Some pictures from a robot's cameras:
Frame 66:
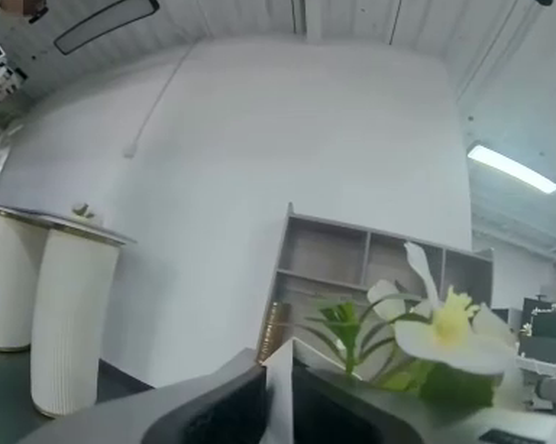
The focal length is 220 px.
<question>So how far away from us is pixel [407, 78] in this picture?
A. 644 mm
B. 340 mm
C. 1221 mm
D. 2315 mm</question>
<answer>C</answer>
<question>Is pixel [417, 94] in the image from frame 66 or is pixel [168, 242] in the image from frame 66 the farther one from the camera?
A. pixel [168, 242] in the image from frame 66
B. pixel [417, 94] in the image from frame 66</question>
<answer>B</answer>
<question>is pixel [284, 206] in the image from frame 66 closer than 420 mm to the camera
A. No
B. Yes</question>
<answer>A</answer>
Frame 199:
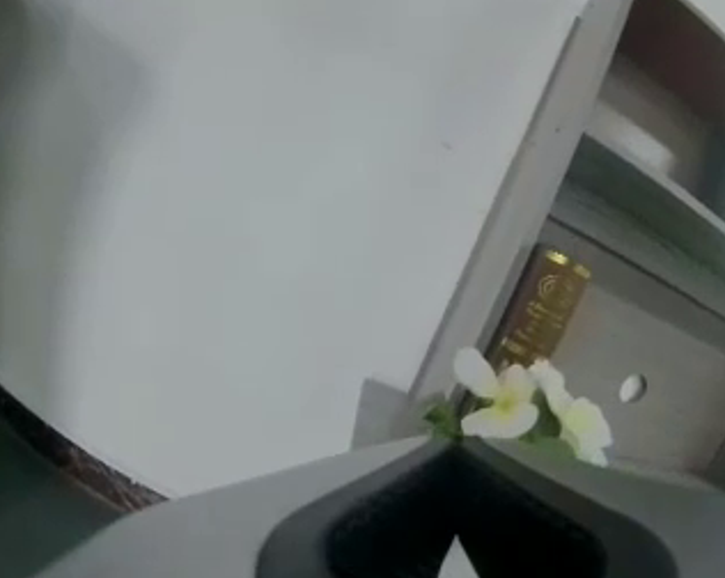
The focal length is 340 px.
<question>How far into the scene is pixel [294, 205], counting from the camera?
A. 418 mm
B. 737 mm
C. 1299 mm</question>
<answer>A</answer>
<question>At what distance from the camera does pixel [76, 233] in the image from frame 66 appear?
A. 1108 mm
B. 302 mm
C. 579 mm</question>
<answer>C</answer>
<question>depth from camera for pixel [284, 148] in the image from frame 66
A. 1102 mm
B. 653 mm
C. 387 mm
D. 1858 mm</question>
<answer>A</answer>
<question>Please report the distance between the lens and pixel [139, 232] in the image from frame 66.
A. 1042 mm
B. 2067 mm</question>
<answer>A</answer>
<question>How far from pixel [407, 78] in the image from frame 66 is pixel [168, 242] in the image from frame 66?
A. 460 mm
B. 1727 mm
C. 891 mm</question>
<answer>B</answer>
